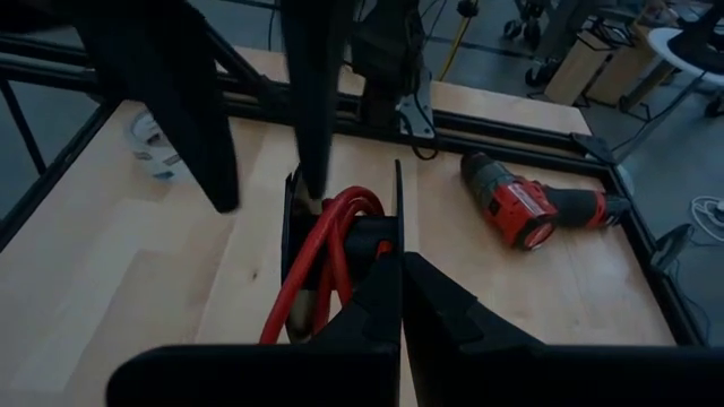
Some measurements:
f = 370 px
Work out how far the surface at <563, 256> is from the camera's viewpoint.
0.46 metres
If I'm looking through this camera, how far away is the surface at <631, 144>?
1.60 metres
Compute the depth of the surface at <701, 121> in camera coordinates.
2.34 metres
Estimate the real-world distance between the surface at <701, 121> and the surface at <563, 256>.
2.74 metres
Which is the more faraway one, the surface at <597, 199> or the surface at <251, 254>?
The surface at <597, 199>
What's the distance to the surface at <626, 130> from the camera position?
2.09 metres
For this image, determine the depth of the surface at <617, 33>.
2.00 metres
